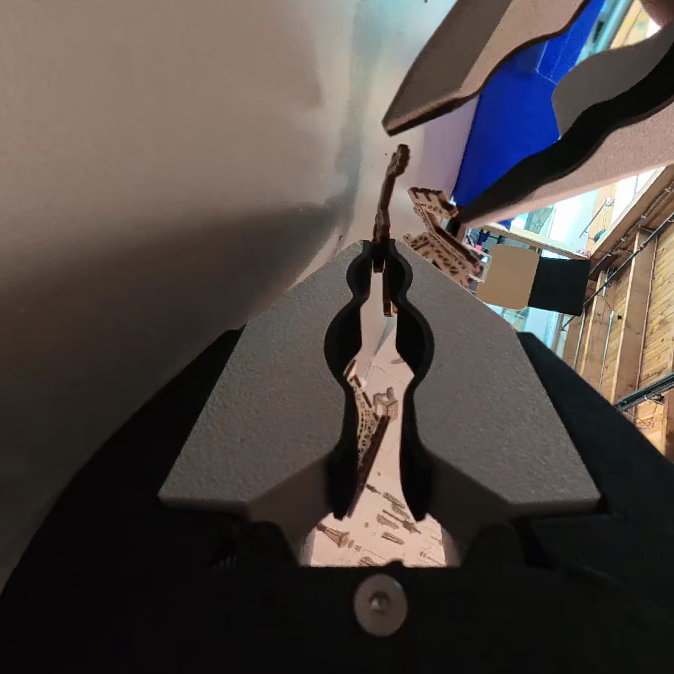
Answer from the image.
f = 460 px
camera distance: the point at (x=436, y=164) less than the point at (x=405, y=562)? (yes/no)
yes
camera distance: the point at (x=14, y=274) less than the point at (x=442, y=174)? (yes/no)
yes
camera distance: the point at (x=120, y=25) less than the point at (x=275, y=21)? (yes/no)
yes
